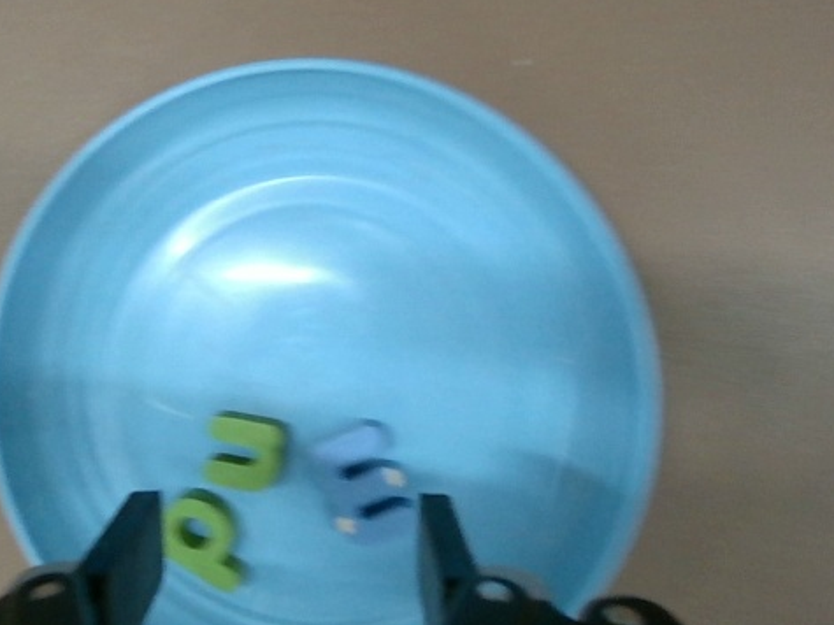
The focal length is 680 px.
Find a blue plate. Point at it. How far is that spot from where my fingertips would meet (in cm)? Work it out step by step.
Where the fingertips would meet: at (287, 549), depth ≈ 16.4 cm
Blue plate: at (325, 213), depth ≈ 21.3 cm
Forward = object depth - fingertip depth = 21.3 - 16.4 = 4.9 cm
Right of the fingertips ≈ 0.9 cm
Down from the fingertips ≈ -8.7 cm
Total distance = √(forward² + right² + down²) = √(4.9² + 0.9² + (-8.7)²) = 10.0 cm
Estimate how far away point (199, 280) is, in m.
0.219
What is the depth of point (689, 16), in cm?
20.3
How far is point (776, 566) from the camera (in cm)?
20.8
